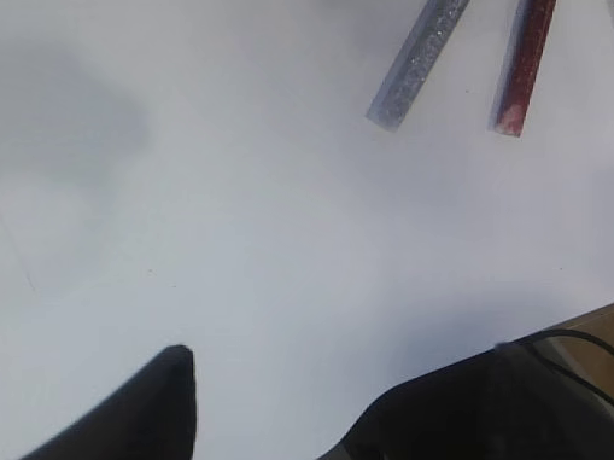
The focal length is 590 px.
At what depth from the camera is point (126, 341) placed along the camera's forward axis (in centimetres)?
30.5

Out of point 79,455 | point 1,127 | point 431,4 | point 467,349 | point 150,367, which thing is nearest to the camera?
point 79,455

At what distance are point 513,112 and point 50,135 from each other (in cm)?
24.0

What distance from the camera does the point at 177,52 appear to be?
0.958 feet

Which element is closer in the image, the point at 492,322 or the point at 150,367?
the point at 150,367

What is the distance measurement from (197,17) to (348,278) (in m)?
0.15

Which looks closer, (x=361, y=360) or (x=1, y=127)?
(x=1, y=127)

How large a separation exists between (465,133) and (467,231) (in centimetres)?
5.5

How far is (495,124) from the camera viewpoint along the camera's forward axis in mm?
333

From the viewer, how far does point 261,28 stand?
299mm

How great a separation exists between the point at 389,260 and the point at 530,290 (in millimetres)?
92

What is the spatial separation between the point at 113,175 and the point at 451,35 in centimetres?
19.1

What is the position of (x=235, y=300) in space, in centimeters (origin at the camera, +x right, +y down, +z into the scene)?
(-3.7, 3.7, 31.4)

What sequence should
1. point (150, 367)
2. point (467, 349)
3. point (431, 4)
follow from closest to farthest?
point (150, 367) < point (431, 4) < point (467, 349)

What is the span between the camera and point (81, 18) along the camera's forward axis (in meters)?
0.28

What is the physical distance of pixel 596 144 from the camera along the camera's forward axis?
0.35 meters

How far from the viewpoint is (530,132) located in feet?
1.11

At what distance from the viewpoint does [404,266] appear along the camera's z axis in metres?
0.33

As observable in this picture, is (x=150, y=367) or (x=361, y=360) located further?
(x=361, y=360)

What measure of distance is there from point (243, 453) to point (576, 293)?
217 mm

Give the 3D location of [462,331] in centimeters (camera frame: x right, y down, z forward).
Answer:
(9.1, 5.9, 34.4)

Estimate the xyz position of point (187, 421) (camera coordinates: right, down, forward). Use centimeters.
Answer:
(-2.2, 3.6, 11.3)

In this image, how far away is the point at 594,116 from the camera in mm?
345
